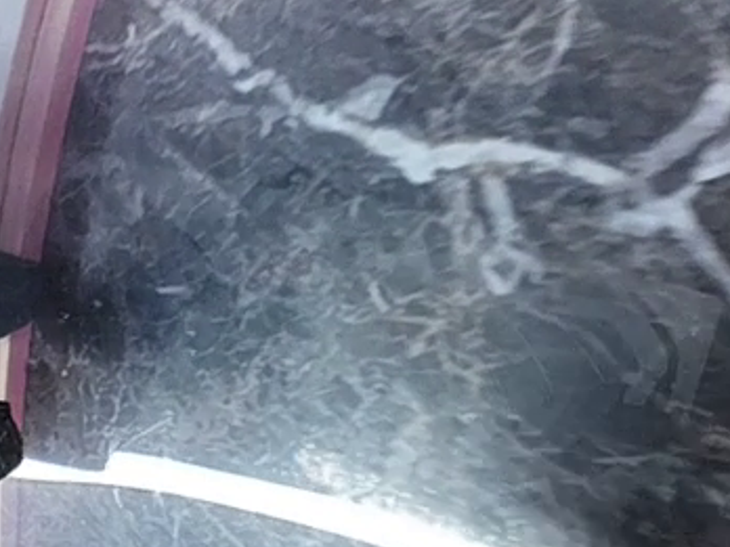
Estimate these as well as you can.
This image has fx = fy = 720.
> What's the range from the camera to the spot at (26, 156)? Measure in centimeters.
19.6cm
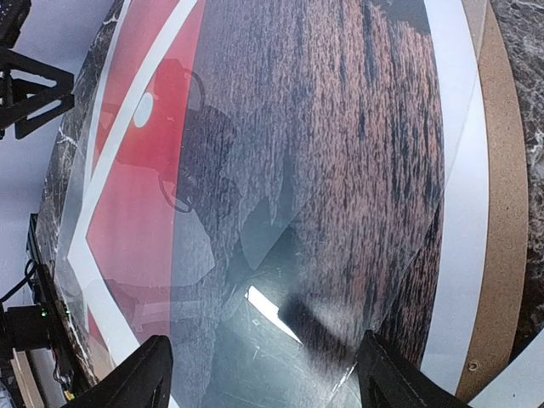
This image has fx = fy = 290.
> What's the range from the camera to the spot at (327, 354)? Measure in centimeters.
10.4cm
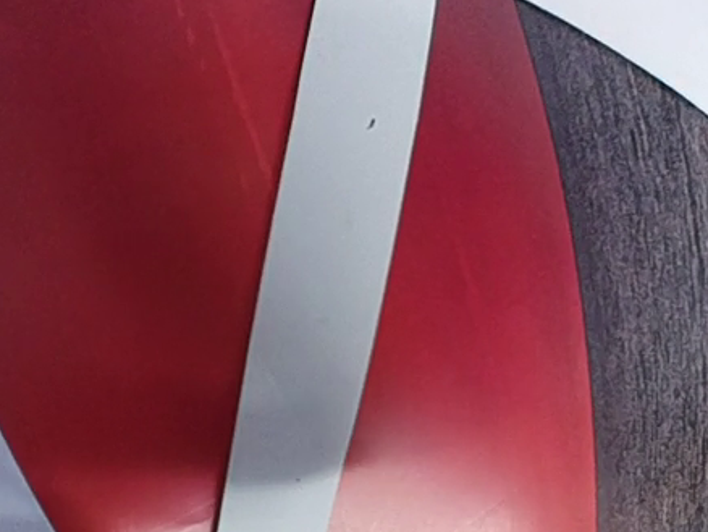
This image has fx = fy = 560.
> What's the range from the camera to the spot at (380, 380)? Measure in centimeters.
11.4cm
